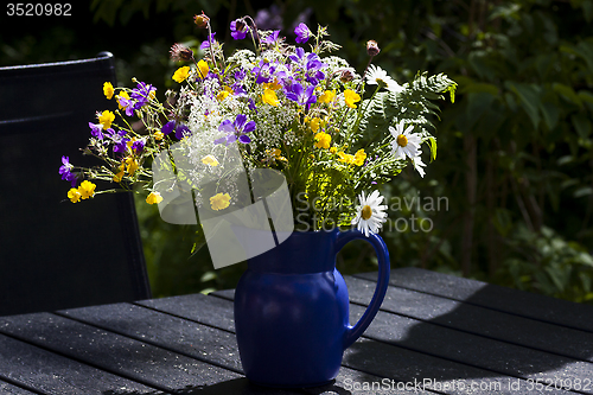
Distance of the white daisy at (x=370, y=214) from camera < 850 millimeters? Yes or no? no
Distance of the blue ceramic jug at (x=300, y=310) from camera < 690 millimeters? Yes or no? no
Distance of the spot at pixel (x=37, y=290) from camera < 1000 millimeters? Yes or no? no
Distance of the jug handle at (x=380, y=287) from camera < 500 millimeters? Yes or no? no
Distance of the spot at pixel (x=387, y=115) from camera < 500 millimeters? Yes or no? no
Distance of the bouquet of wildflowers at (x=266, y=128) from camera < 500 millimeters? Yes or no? no
